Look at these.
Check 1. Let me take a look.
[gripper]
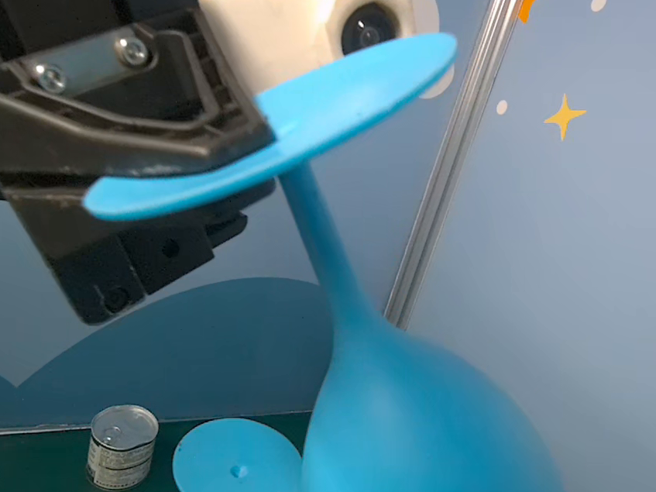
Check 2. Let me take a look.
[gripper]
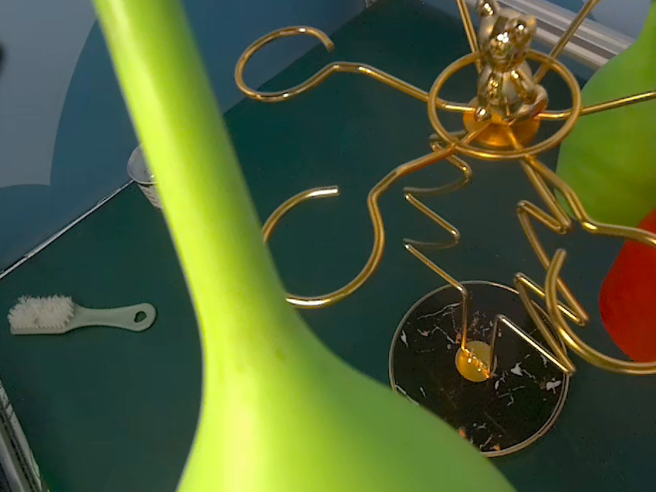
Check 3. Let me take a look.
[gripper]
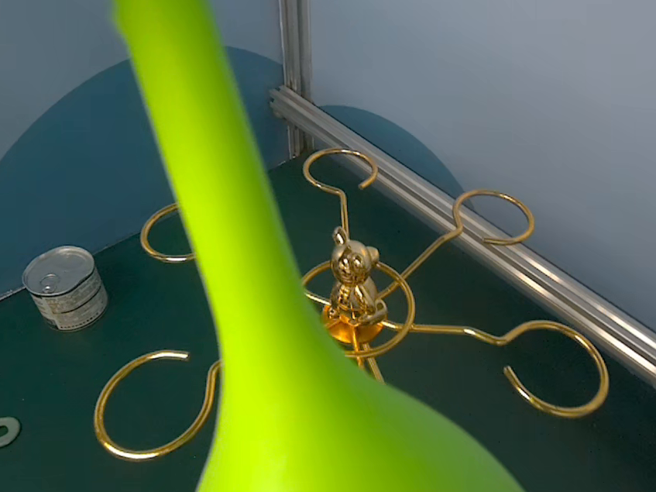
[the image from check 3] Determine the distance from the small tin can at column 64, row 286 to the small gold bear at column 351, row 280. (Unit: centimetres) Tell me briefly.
48.1 centimeters or so.

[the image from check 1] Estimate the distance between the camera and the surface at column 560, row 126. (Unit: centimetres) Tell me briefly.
Close to 66.8 centimeters.

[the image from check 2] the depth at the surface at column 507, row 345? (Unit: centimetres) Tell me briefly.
I'd estimate 45.2 centimeters.

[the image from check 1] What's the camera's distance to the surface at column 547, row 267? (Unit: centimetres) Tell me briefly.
Approximately 65.7 centimeters.

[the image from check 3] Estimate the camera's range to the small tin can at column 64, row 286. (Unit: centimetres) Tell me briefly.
Around 62.7 centimeters.

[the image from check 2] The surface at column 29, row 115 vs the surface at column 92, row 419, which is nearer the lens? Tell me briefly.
I'd say the surface at column 92, row 419.

